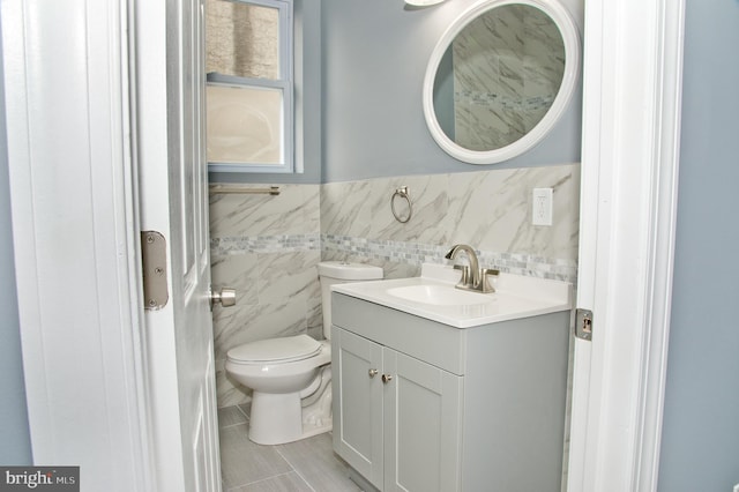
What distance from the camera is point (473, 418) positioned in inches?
58.2

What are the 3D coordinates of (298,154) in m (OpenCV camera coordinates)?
(-0.46, -0.59, 3.14)

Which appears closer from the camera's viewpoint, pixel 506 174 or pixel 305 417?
pixel 506 174

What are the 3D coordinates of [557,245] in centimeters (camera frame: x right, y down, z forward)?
(65, 0, 168)

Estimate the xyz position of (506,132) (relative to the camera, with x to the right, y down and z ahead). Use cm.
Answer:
(53, -44, 189)

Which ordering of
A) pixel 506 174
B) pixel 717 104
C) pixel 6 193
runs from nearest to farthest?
pixel 6 193
pixel 717 104
pixel 506 174

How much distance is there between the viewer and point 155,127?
0.49 meters

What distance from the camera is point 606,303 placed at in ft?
3.41

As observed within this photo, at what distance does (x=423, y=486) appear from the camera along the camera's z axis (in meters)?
1.62

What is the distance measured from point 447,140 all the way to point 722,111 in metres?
1.17

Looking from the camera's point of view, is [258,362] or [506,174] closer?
[506,174]

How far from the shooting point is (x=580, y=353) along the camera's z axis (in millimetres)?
1120

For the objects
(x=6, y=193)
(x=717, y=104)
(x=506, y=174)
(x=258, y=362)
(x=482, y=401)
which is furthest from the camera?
(x=258, y=362)

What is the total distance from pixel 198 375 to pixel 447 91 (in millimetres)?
1746

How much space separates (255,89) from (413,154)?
4.12ft

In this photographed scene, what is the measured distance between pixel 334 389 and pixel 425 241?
789 millimetres

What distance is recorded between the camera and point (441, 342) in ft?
4.97

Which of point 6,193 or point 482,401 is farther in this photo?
point 482,401

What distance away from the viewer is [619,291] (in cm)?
102

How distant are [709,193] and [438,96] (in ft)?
4.40

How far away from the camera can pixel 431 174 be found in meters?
2.25

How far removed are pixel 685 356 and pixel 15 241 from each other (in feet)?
4.01

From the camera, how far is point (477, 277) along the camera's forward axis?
6.27ft
